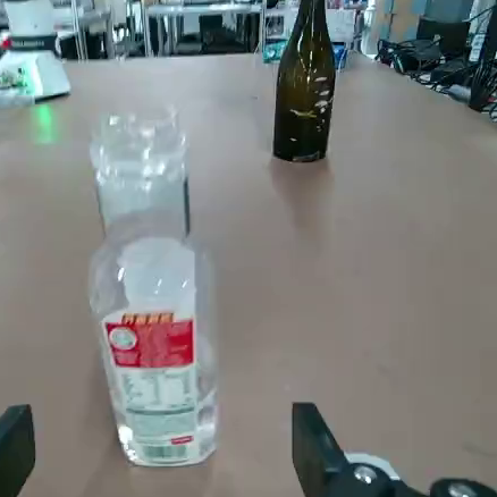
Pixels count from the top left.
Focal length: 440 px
the red-printed label near <148, 340> depth along approach from the jaw tips	5.2 cm.
the drink near <150, 277> in-plane end effector correction	Left: 1.0 cm, up: 3.8 cm.
lateral correction for the red-printed label near <148, 340>	Left.
forward distance from the gripper tips along the gripper's pointing direction to the drink near <150, 277>	4.4 cm.
